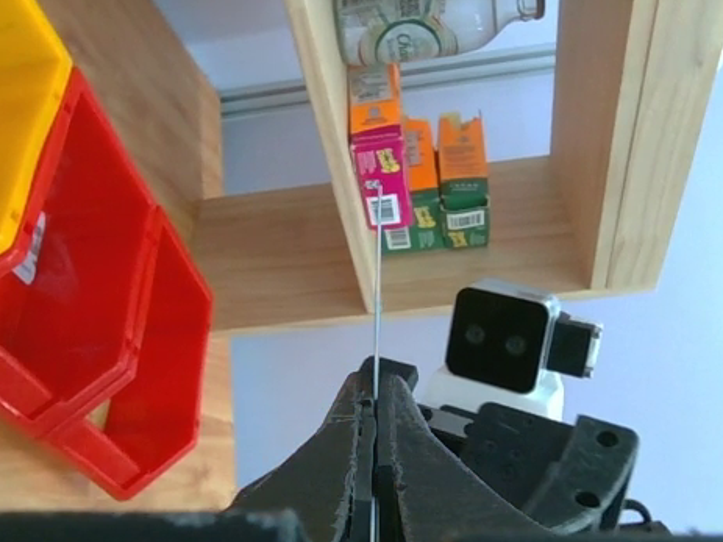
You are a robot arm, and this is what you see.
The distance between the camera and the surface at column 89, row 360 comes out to 41.7 centimetres.
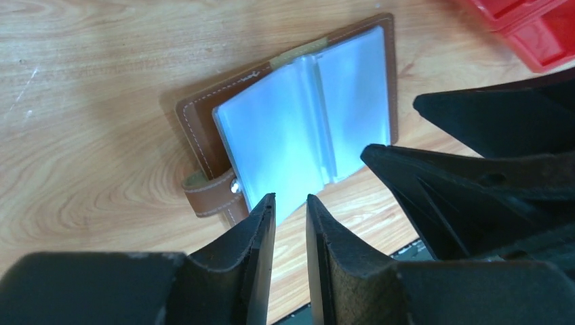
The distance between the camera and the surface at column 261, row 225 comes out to 9.9 centimetres.
